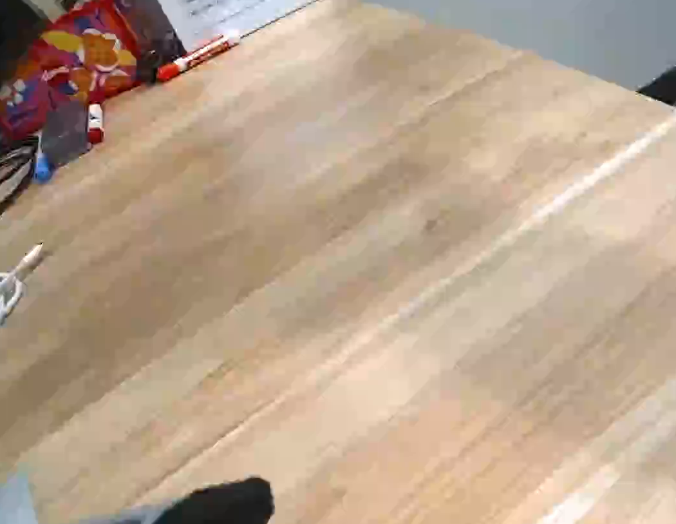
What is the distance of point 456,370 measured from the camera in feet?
1.069

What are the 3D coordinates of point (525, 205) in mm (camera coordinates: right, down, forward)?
(122, -40, 408)

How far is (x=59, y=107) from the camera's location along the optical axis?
2.817 ft

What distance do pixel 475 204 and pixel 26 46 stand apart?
0.280m

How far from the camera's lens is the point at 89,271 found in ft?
1.812

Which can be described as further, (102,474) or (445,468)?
(102,474)

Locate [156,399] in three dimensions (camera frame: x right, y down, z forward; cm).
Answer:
(-11.3, 8.3, 39.9)

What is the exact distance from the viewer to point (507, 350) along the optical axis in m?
0.323

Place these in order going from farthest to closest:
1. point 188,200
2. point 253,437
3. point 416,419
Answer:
point 188,200
point 253,437
point 416,419

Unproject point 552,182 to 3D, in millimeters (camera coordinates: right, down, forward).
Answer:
(144, -57, 417)

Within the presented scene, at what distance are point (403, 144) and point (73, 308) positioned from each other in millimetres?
294

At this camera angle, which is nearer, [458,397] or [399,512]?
[399,512]

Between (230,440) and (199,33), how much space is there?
67.2 centimetres

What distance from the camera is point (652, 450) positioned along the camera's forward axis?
0.248m

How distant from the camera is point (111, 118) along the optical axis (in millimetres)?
829

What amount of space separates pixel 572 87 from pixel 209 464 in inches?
15.76

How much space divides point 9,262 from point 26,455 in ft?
0.904

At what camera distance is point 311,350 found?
1.243 feet

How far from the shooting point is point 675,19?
1.588 meters

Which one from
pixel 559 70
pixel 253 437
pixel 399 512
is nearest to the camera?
pixel 399 512

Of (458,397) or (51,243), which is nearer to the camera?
(458,397)

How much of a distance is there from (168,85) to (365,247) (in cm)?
51.7

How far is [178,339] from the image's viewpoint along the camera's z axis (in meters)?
0.437
